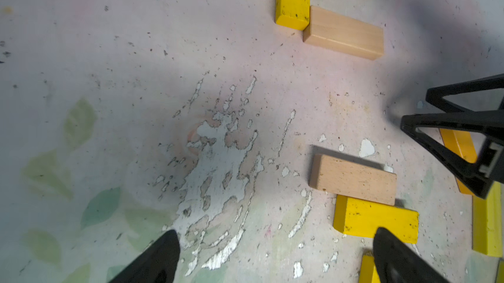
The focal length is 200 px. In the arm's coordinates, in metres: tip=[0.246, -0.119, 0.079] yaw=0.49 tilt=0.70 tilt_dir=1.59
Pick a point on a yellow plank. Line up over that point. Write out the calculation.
Yellow plank: at (487, 208)
Going straight down, the gripper lands at: (245, 198)
Error right in the picture ≈ 0.298 m
Error up in the picture ≈ -0.031 m
Picture right, in the arm's axes = (cos(yaw), sin(yaw)) = (cos(0.49), sin(0.49)) = (0.882, 0.471)
Picture up, in the arm's axes = (-sin(yaw), cos(yaw)) = (-0.471, 0.882)
Move = error right × picture right + error up × picture up = 0.298 × (0.882, 0.471) + (-0.031) × (-0.471, 0.882) = (0.277, 0.113) m
Goal = tip + move = (0.246, -0.119) + (0.277, 0.113) = (0.523, -0.006) m
Length of the move = √(0.277² + 0.113²) = 0.299 m
Lined up before the move (within 0.02 m)? 0.299 ≥ 0.02, so no
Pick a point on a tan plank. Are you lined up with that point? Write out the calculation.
Tan plank: at (340, 177)
Going straight down, the gripper lands at: (245, 198)
Error right in the picture ≈ 0.082 m
Error up in the picture ≈ 0.014 m
Picture right, in the arm's axes = (cos(yaw), sin(yaw)) = (cos(0.49), sin(0.49)) = (0.882, 0.471)
Picture up, in the arm's axes = (-sin(yaw), cos(yaw)) = (-0.471, 0.882)
Move = error right × picture right + error up × picture up = 0.082 × (0.882, 0.471) + 0.014 × (-0.471, 0.882) = (0.066, 0.051) m
Goal = tip + move = (0.246, -0.119) + (0.066, 0.051) = (0.312, -0.068) m
Length of the move = √(0.066² + 0.051²) = 0.083 m
Lined up (within 0.02 m)? 0.083 ≥ 0.02, so no
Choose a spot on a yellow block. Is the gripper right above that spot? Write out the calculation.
Yellow block: at (359, 216)
Going straight down, the gripper lands at: (245, 198)
Error right in the picture ≈ 0.101 m
Error up in the picture ≈ -0.019 m
Picture right, in the arm's axes = (cos(yaw), sin(yaw)) = (cos(0.49), sin(0.49)) = (0.882, 0.471)
Picture up, in the arm's axes = (-sin(yaw), cos(yaw)) = (-0.471, 0.882)
Move = error right × picture right + error up × picture up = 0.101 × (0.882, 0.471) + (-0.019) × (-0.471, 0.882) = (0.098, 0.031) m
Goal = tip + move = (0.246, -0.119) + (0.098, 0.031) = (0.344, -0.088) m
Length of the move = √(0.098² + 0.031²) = 0.103 m
Lined up (within 0.02 m)? 0.103 ≥ 0.02, so no
